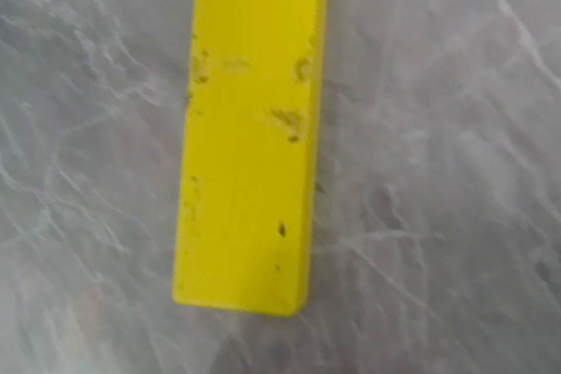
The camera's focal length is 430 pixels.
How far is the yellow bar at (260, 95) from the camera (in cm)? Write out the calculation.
True size ≈ 2.8 cm
Edges: (189, 91), (319, 100)
Size in pixels = √((319 - 189)² + (100 - 91)²) = 130 px
Distance from the camera = focal length · true size / size in pixels = 430 · 2.8 / 130 = 9.3 cm
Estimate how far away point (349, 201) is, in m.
0.101
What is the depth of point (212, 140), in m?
0.093
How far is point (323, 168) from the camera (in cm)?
10.2
